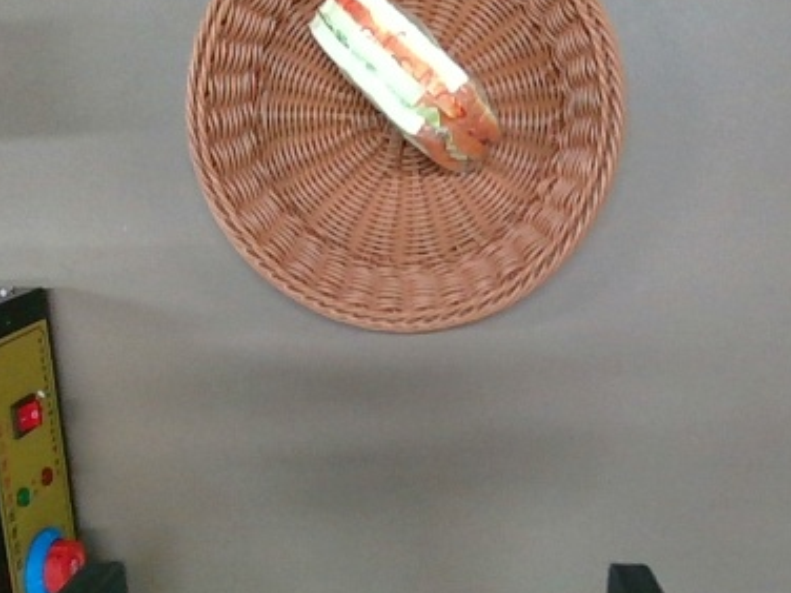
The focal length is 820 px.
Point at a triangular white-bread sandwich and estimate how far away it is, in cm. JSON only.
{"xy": [371, 41], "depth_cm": 50.8}
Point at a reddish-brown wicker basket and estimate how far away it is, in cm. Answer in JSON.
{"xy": [383, 240], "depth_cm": 60.4}
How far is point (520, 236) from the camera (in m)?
0.588
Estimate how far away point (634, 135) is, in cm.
59.6
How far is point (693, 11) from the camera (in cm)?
57.7
